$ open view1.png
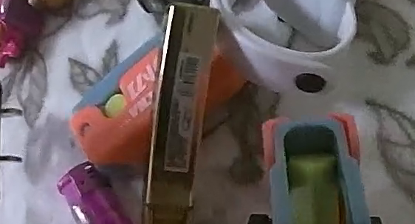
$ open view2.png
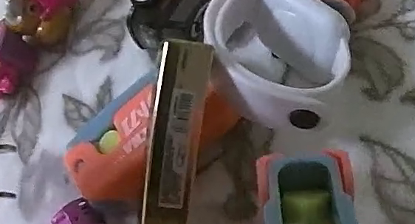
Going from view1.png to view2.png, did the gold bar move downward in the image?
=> yes
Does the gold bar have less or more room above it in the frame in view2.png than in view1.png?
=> more
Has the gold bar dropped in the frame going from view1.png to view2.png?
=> yes
